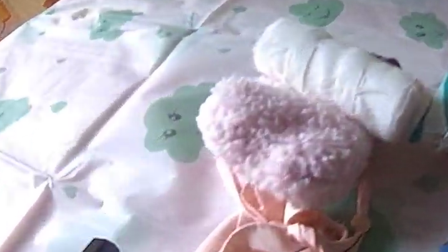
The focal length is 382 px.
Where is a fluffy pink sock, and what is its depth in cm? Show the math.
Location: (281, 140)
Endpoints: (197, 115), (364, 175)
Span in pixels = √((364 - 197)² + (175 - 115)²) = 177 px
Real span ≈ 7.2 cm
Distance from the camera = focal length × real span / span in pixels = 382 × 7.2 / 177 = 15.5 cm
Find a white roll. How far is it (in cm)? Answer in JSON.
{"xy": [341, 74], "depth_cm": 16.3}
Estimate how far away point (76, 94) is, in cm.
23.8
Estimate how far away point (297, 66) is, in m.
0.172
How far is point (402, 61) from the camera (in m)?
0.268
